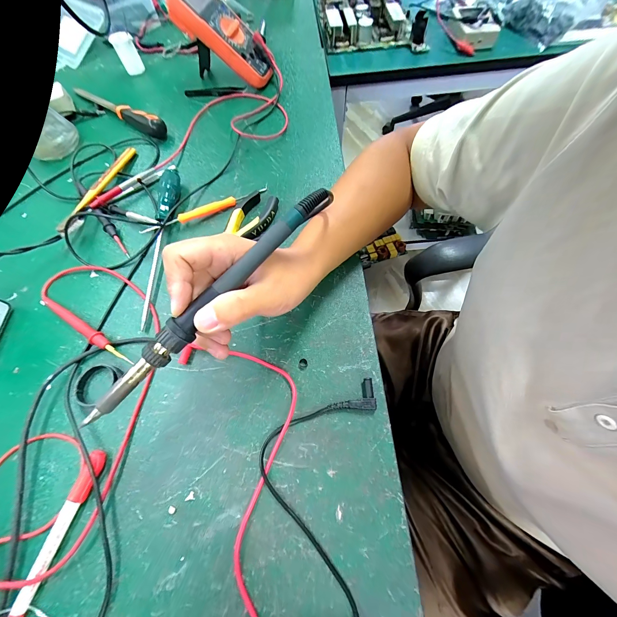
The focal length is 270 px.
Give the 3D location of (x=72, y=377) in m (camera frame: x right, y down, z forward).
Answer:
(-0.250, 0.074, 0.288)

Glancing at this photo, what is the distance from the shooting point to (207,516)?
23.5 cm

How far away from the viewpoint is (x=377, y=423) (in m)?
0.26

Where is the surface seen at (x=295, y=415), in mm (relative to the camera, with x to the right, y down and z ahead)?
(-13, 103, 263)

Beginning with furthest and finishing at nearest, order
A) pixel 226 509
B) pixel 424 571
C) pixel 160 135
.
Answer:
pixel 160 135
pixel 424 571
pixel 226 509

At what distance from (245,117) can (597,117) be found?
18.10 inches

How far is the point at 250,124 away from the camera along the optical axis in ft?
1.48

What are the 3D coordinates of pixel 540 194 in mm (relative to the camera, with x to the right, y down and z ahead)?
(176, -87, 206)

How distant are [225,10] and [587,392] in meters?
0.69

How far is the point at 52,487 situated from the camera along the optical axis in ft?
0.82

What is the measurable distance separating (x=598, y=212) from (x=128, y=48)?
0.74 m

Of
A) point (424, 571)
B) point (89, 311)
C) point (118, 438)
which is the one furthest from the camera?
point (424, 571)

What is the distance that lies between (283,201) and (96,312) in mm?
273

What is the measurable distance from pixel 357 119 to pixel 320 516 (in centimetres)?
180.4

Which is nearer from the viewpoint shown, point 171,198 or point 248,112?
point 171,198

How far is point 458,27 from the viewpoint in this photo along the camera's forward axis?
1.537ft

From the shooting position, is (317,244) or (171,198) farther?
(171,198)

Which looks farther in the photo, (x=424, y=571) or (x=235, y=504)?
(x=424, y=571)

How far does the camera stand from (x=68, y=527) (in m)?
0.23

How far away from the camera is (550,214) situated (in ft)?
0.67

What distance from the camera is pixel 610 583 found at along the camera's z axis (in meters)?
0.20

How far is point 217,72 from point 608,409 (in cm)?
73.5

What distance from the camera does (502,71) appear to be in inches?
20.65
